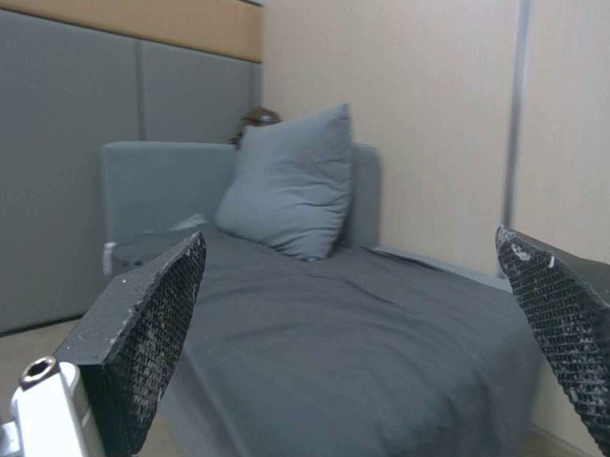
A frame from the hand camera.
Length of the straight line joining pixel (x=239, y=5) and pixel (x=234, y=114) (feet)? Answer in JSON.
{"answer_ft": 1.4}

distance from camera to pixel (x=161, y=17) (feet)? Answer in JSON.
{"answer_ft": 5.5}

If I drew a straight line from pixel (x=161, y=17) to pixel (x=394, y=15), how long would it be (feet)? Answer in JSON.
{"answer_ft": 3.8}

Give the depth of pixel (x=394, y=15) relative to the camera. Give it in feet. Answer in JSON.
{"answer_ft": 3.5}

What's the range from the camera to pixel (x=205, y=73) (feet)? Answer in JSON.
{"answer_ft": 6.1}

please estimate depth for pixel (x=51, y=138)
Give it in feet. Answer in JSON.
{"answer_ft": 4.7}

